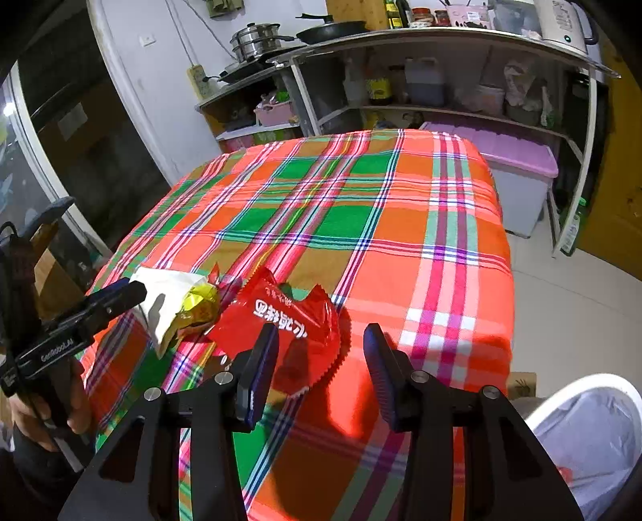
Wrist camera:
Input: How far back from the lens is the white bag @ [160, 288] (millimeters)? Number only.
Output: 187
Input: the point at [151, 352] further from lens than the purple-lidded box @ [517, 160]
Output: No.
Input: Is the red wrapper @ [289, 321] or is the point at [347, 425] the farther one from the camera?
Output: red wrapper @ [289, 321]
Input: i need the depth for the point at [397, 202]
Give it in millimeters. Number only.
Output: 212
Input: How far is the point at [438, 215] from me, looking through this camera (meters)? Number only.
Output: 0.187
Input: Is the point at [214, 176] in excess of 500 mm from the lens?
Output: No.
